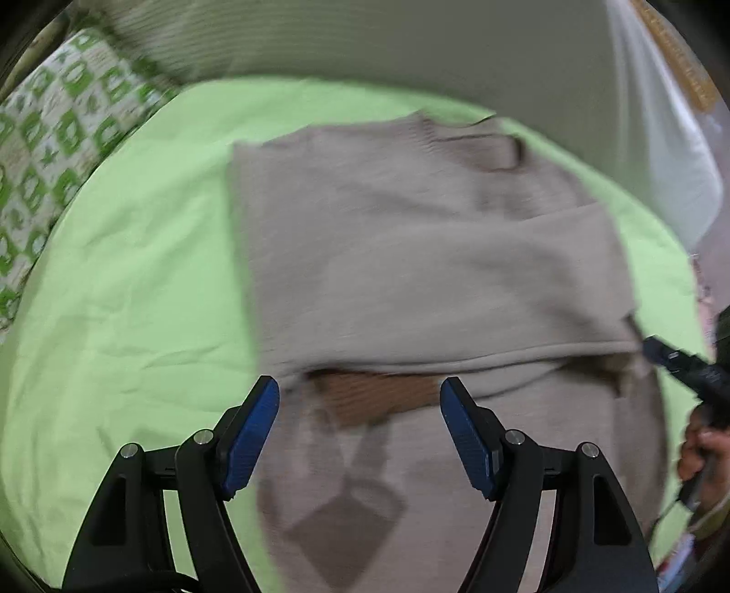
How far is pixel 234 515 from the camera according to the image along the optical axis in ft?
0.403

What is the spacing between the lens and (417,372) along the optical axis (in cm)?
16.9

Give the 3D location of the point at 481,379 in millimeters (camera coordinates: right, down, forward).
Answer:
(85, 53, 180)

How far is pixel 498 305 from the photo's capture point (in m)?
0.192

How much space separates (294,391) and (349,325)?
0.053m

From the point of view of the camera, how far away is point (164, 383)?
0.142m

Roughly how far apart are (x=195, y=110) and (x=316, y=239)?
20.9 centimetres

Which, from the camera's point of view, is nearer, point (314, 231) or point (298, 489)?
point (298, 489)

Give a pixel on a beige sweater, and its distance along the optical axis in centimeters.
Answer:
(411, 256), 18.8 centimeters

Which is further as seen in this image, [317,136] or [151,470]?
[317,136]

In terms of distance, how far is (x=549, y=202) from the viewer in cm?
26.0

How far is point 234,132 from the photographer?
0.202 meters

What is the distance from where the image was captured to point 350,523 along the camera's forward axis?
135 mm

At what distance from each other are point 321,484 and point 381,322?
10.8 centimetres

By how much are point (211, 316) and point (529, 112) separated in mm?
402

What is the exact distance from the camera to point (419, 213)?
0.209 m

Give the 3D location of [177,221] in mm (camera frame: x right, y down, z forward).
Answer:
(-140, -63, 175)

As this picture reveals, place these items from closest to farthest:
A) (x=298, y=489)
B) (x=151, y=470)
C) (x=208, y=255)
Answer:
1. (x=151, y=470)
2. (x=298, y=489)
3. (x=208, y=255)
